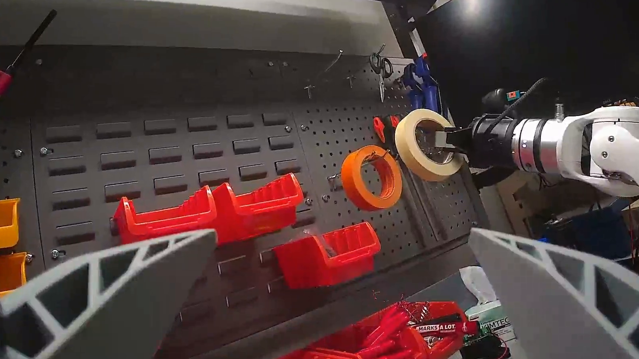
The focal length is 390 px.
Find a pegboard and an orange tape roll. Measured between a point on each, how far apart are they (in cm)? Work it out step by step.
Pegboard: at (148, 125), depth ≈ 62.8 cm
Orange tape roll: at (375, 155), depth ≈ 72.4 cm
Gap across the image ≈ 39.1 cm
Depth gap = 72.4 − 62.8 = 9.6 cm
Straight-line distance = √(gap across the image² + depth gap²) = √(39.1² + 9.6²) = 40.3 cm
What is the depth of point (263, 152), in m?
0.73
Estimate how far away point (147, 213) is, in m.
0.54
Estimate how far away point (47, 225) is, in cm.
49.2
